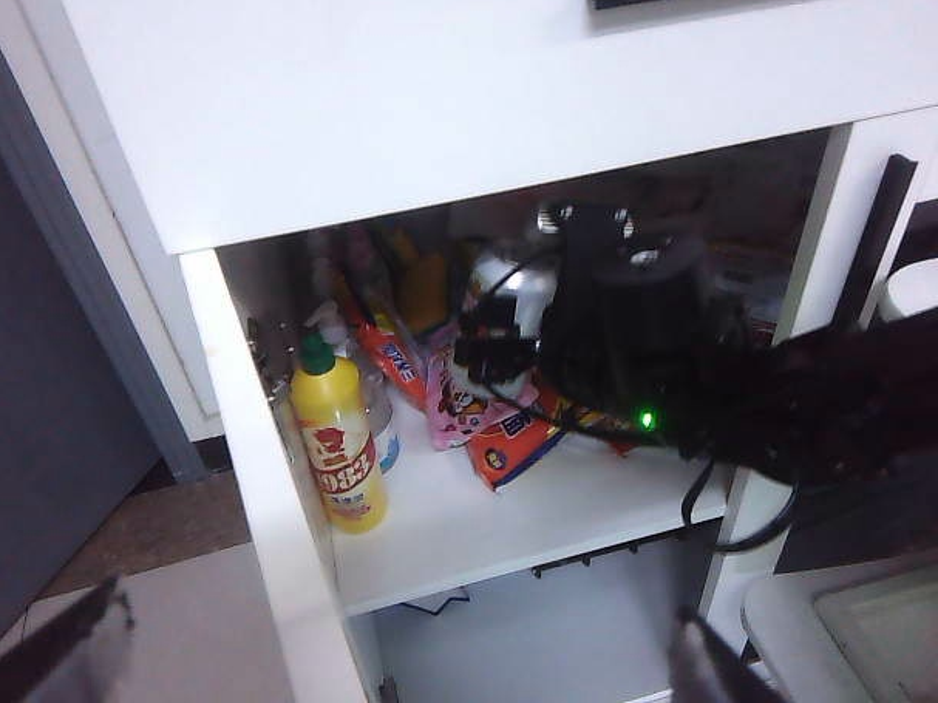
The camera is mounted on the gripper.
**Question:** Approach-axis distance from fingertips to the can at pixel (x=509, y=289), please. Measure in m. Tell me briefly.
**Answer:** About 0.358 m, forward only.

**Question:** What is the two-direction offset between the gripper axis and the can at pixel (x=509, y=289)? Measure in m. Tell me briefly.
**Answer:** It's 0.041 m right and 0.121 m down.

